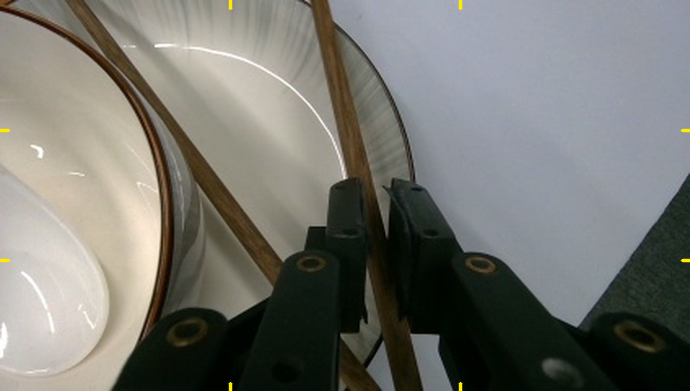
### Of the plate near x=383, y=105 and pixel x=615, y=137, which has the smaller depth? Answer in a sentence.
In the depth comparison of the plate near x=383, y=105 and pixel x=615, y=137, the closer one is the plate near x=383, y=105.

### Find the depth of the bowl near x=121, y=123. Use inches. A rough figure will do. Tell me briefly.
The bowl near x=121, y=123 sits 4 inches from the camera.

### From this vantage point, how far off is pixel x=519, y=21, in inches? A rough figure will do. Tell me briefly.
The depth of pixel x=519, y=21 is 7 inches.

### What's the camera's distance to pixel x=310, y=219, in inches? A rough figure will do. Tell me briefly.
The z-distance from the camera to pixel x=310, y=219 is 5 inches.

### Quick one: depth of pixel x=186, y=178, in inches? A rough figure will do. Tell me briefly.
Pixel x=186, y=178 is at a depth of 3 inches.

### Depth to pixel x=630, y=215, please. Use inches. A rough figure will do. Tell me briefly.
The range from the camera to pixel x=630, y=215 is 6 inches.

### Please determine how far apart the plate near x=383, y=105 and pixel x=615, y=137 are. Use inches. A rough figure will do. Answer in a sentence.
Measured point to point, the plate near x=383, y=105 and pixel x=615, y=137 are 5 inches apart.

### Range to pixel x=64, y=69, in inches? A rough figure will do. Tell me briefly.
The camera sees pixel x=64, y=69 at a depth of 4 inches.

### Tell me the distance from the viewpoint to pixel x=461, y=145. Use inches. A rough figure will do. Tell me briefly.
The picture puts pixel x=461, y=145 at a depth of 6 inches.

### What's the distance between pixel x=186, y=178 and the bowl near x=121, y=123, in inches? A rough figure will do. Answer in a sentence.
The distance of pixel x=186, y=178 from the bowl near x=121, y=123 is about 2 inches.

